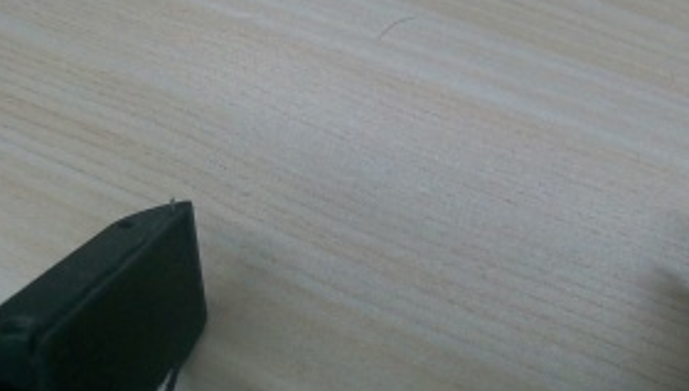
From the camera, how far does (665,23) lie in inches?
4.72

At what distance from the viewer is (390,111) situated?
0.12 meters

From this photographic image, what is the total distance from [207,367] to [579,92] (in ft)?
0.31

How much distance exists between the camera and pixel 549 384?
89mm

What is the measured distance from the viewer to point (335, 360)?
0.10 meters

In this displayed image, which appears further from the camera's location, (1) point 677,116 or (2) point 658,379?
(1) point 677,116

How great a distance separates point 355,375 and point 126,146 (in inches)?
2.70

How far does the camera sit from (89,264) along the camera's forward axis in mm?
69

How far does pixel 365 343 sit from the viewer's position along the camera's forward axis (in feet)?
0.32

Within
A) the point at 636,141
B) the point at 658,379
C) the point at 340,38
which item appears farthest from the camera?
the point at 340,38

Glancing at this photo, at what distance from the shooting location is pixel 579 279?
9.6 cm

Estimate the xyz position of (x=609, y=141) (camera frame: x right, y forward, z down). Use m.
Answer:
(0.057, 0.108, -0.012)

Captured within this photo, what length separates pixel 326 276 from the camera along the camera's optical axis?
10.2cm

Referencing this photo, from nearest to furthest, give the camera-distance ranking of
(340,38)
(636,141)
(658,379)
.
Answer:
1. (658,379)
2. (636,141)
3. (340,38)

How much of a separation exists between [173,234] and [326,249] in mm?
33

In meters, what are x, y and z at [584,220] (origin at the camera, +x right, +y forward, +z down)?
(0.048, 0.101, 0.005)

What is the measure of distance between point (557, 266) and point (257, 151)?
0.07m

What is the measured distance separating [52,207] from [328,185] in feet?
0.18

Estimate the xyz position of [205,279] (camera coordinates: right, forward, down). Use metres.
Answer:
(-0.026, 0.105, 0.016)

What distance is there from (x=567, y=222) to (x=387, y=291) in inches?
1.49

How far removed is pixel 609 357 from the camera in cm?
9.0

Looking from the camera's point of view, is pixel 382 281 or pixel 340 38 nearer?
pixel 382 281

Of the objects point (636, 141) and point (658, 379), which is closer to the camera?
point (658, 379)
